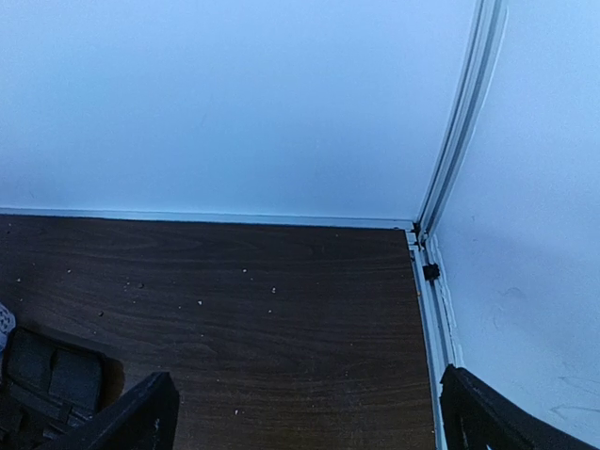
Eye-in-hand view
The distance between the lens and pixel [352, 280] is 48.0 cm.
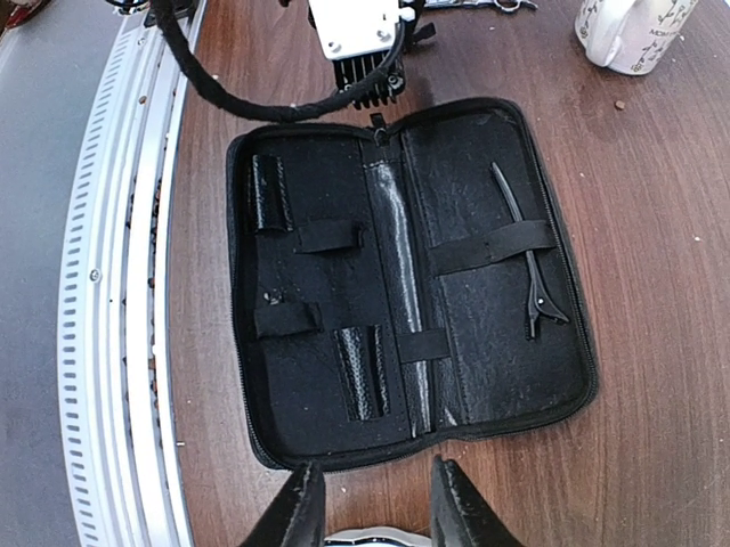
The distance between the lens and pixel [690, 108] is 25.5 cm.
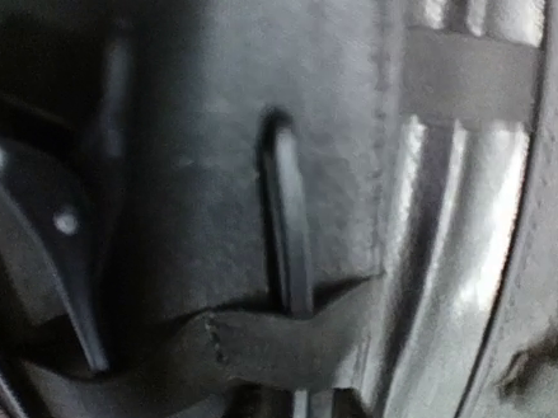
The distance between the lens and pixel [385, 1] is 7.4 cm.
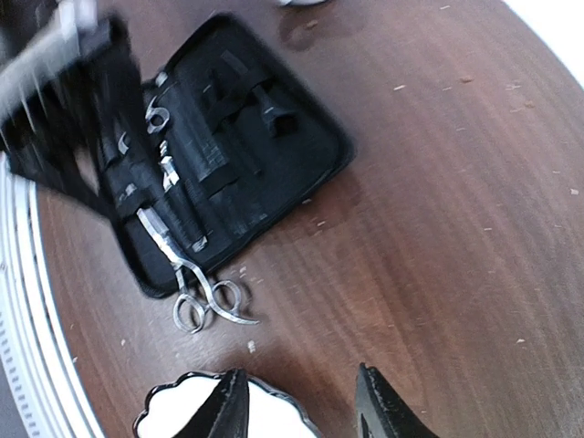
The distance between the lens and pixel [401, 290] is 23.1 cm.
